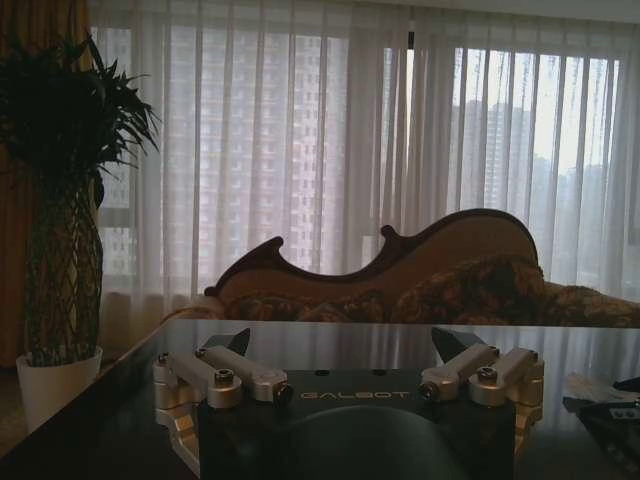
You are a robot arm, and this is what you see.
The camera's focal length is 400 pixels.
Question: Based on this photo, what's the distance between pixel column 86, row 323 and pixel column 163, row 296?
A: 0.66 m B: 0.33 m
Answer: A

Question: Based on this photo, what's the distance between pixel column 401, row 251 and pixel column 369, row 73?
A: 0.59 m B: 0.13 m C: 0.28 m D: 1.23 m
Answer: D

Question: Based on this photo, what's the distance between pixel column 382, row 98 and pixel column 462, row 94?
A: 1.11 m B: 0.54 m
Answer: B

Question: Find the depth of pixel column 382, row 98.
A: 1.68 m B: 2.52 m
Answer: B

